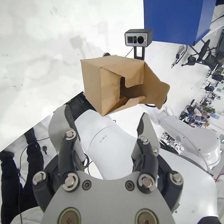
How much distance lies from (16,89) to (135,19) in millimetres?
579

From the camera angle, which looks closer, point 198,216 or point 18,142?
point 198,216

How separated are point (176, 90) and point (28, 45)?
4.207m

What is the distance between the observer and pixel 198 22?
0.639 meters

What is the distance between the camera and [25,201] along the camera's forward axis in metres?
0.565

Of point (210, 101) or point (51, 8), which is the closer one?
point (51, 8)

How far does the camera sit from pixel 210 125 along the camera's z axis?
225.82 inches

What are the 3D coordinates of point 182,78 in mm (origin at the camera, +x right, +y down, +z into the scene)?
(2308, -1123, 3365)

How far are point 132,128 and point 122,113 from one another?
98.0 cm

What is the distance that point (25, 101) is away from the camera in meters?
0.335

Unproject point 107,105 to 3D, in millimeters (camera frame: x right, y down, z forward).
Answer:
(-9, -12, 194)

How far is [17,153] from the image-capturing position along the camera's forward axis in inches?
40.64

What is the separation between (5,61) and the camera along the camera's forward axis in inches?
10.07

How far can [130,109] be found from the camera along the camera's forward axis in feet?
7.961

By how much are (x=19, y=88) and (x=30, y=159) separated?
0.847 m

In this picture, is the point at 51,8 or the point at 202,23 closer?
the point at 51,8

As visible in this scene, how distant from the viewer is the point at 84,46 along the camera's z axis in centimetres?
38.5

